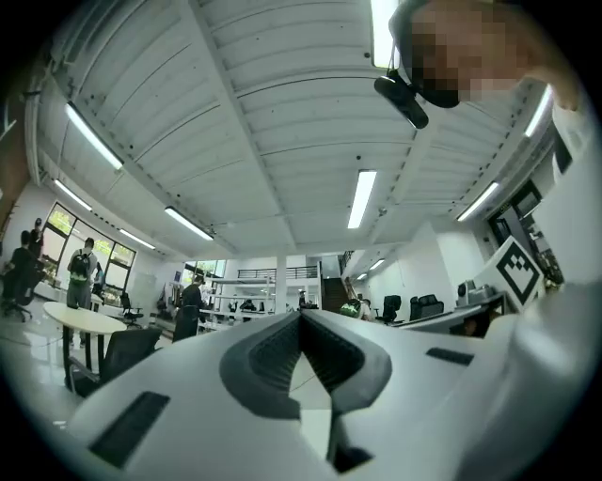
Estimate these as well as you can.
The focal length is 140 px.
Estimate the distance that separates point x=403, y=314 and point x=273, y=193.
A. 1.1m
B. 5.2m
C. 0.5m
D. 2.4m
B
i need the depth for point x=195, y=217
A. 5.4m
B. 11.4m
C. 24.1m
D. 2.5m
D
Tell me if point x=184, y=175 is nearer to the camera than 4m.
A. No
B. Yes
B
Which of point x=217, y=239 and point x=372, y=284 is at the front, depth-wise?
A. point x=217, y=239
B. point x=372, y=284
A
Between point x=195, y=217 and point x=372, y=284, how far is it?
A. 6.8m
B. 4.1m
A
